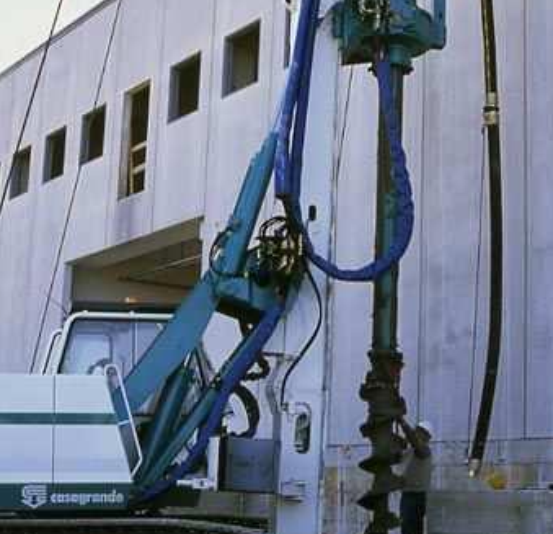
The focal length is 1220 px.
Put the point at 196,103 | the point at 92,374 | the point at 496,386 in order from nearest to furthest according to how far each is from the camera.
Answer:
the point at 92,374
the point at 496,386
the point at 196,103

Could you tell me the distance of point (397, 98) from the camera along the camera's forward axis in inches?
415

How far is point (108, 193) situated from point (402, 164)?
11966mm

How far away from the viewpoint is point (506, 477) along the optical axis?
12557 mm

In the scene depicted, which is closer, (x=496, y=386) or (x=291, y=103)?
(x=291, y=103)

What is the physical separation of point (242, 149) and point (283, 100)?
7542mm

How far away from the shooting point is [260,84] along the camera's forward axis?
17.6 m

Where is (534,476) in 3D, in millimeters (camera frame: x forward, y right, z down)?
(12316, 2624, 2124)

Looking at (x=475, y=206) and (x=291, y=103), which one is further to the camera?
(x=475, y=206)

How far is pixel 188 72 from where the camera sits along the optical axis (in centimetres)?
2030

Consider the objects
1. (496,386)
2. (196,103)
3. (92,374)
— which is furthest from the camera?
(196,103)

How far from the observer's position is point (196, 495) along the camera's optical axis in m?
10.1

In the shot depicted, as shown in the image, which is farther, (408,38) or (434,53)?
(434,53)

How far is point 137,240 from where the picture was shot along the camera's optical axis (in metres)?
20.4

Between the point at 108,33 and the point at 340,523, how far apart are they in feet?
37.3

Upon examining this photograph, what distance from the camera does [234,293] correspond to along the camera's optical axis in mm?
10029

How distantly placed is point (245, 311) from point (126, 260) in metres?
12.0

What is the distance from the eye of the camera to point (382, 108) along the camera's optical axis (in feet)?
34.5

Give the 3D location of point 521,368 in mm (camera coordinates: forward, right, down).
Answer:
(12794, 2585, 1067)

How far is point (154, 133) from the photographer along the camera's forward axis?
66.5 ft

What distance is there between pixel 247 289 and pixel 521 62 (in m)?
5.09

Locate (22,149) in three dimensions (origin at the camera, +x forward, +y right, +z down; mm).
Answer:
(25126, -5199, -2403)

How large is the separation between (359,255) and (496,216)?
3.64m
